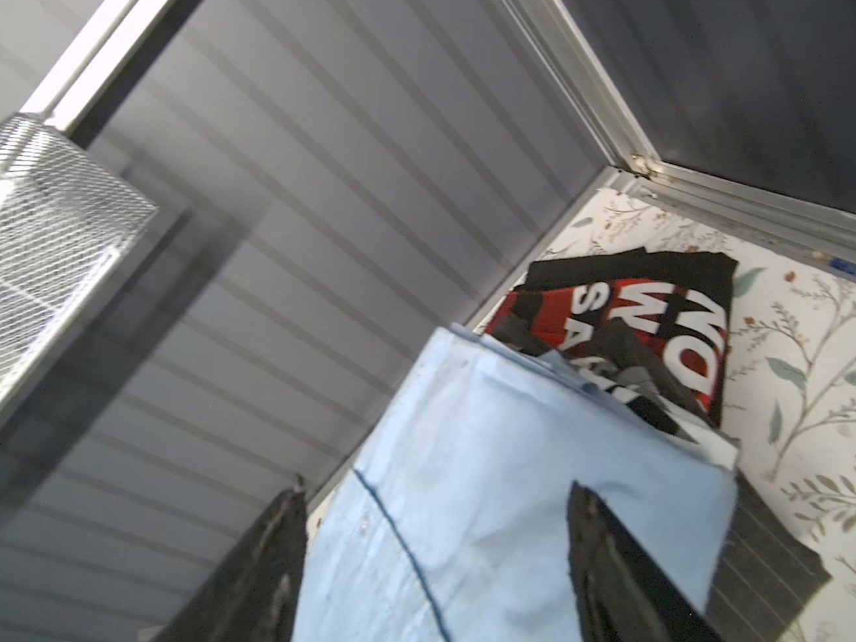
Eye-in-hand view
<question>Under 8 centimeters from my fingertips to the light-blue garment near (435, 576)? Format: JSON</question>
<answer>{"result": false}</answer>
